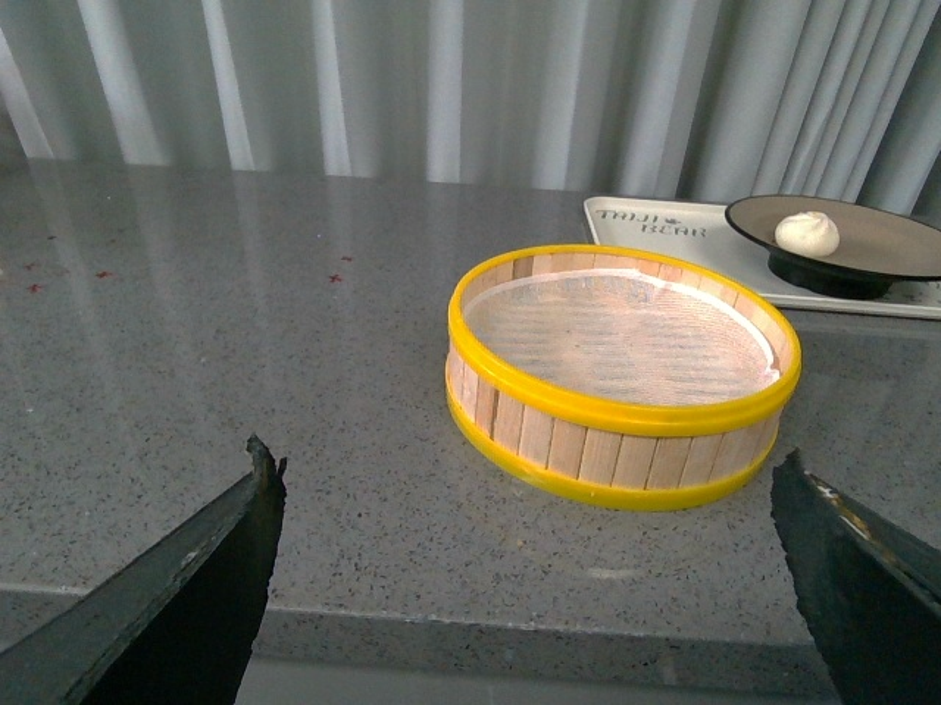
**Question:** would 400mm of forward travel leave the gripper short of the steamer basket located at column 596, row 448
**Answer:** no

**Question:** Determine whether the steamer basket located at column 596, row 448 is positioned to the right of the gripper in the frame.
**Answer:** yes

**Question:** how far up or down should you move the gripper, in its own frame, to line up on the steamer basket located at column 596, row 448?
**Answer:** down: 119mm

